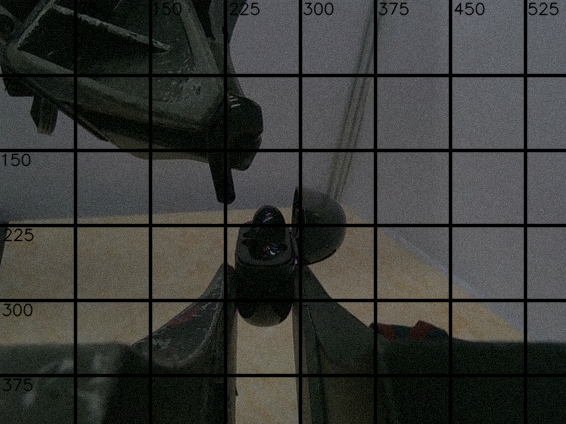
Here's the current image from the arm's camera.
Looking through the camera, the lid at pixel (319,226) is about 12.9 cm away.
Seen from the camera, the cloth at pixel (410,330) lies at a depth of 49.2 cm.
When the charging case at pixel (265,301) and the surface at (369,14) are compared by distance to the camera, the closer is the charging case at pixel (265,301).
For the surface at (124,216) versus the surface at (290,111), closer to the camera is the surface at (124,216).
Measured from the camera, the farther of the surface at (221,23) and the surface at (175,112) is the surface at (221,23).
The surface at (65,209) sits 73.9 cm from the camera.
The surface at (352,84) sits 90.8 cm from the camera.
